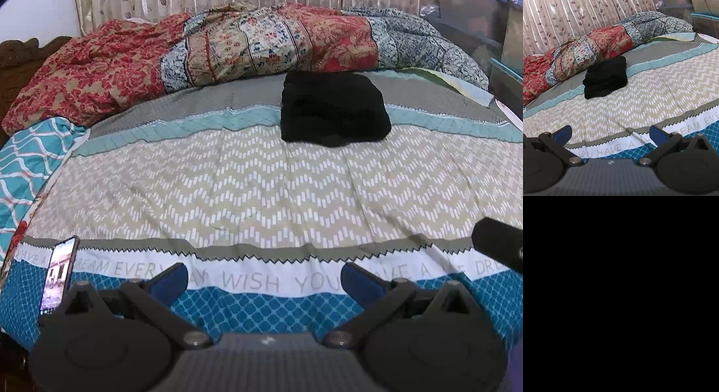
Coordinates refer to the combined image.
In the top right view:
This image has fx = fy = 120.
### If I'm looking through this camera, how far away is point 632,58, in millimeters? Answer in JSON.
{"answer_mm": 608}

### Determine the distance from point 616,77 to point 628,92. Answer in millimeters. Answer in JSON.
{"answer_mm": 69}

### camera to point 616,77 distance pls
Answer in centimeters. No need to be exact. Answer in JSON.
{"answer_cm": 42}

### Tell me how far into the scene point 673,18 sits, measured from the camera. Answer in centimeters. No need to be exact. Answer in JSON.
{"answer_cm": 66}

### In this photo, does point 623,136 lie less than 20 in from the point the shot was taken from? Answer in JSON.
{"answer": true}

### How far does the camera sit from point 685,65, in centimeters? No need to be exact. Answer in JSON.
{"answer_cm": 40}

